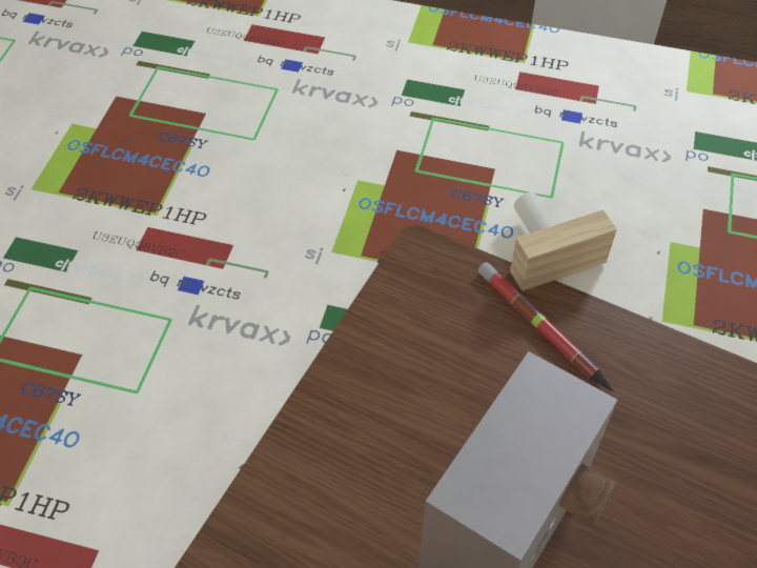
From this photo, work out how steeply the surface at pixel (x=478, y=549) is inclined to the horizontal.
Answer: 90 degrees
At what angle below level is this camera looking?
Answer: 54 degrees
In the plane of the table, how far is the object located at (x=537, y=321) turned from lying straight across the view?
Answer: 52 degrees
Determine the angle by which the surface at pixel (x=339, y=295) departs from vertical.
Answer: 90 degrees
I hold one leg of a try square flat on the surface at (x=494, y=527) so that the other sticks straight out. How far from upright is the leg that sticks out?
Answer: 0 degrees
